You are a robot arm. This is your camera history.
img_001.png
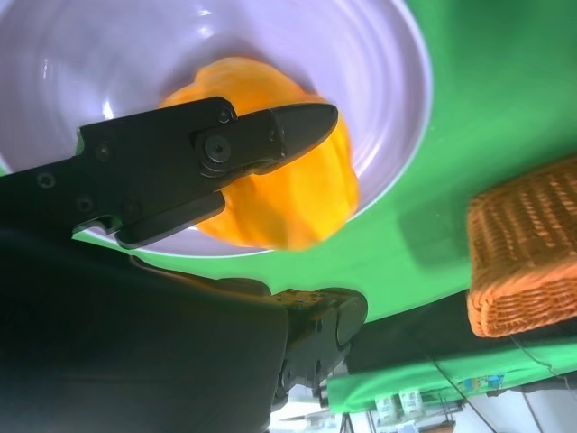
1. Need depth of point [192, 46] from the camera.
Around 14.3 cm
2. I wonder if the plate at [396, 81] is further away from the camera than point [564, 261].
No
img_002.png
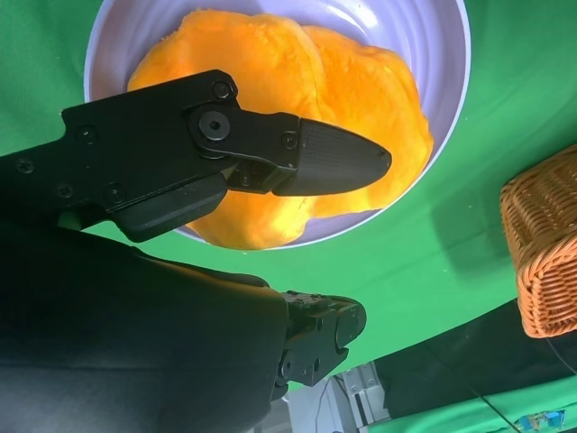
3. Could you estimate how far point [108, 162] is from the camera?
Around 6.8 cm
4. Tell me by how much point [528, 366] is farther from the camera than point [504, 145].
Around 42.5 cm
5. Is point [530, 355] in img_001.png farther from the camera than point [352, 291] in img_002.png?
Yes
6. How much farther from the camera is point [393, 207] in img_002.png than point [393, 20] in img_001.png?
14.9 cm
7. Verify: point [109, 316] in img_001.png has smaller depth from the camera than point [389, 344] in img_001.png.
Yes
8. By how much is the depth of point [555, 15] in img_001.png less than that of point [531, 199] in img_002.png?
10.0 cm
